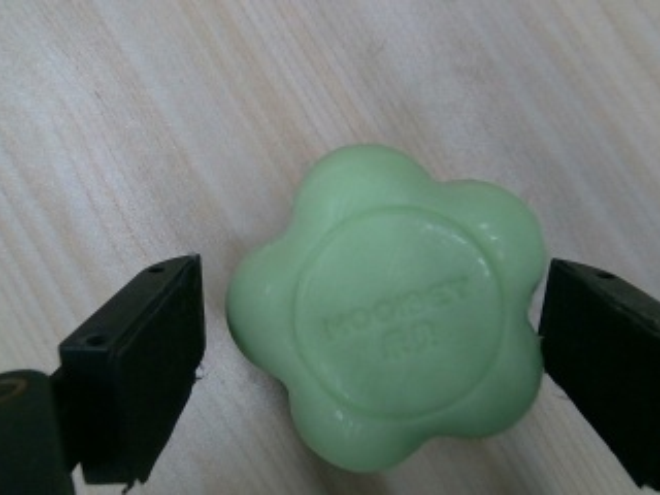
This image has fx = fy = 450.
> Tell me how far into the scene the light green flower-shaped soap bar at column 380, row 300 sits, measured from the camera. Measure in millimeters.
83 mm
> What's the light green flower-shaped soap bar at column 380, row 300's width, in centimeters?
5.8 cm
